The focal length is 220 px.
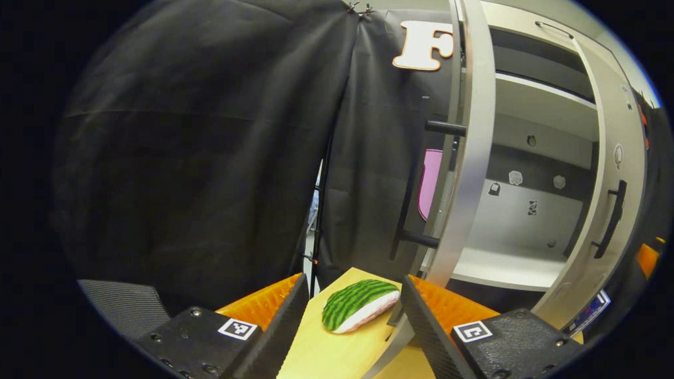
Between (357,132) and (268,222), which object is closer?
(268,222)

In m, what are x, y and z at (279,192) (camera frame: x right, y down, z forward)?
(-0.165, 0.009, 0.591)

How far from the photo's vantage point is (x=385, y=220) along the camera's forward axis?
2.529 feet

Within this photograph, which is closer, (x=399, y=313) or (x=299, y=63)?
(x=399, y=313)

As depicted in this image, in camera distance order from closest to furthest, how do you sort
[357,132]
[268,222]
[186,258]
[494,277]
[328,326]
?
[494,277] → [186,258] → [328,326] → [268,222] → [357,132]

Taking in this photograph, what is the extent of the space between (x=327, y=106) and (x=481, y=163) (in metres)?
0.65

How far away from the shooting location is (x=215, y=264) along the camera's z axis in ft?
1.43

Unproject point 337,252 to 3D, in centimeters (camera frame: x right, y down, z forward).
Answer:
(-0.3, 29.3, 83.6)

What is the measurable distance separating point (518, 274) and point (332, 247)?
66.8 cm

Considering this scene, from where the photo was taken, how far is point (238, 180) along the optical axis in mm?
458

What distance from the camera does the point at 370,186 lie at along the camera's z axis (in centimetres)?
77.1

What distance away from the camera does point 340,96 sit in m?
0.69

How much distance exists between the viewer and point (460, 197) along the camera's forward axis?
0.341ft

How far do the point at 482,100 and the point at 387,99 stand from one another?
2.257 ft

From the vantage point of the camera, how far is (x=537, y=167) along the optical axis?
1.325ft

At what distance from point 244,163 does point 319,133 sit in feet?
0.95

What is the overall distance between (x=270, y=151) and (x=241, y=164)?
94 millimetres

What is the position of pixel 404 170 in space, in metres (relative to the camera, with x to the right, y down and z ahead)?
(0.236, -0.076, 0.707)

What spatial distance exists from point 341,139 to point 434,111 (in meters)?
0.34

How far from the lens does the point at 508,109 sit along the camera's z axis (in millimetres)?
381

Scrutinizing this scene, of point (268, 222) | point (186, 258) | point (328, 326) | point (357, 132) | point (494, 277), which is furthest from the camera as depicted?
point (357, 132)

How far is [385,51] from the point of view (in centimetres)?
65.5

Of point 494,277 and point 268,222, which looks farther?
point 268,222
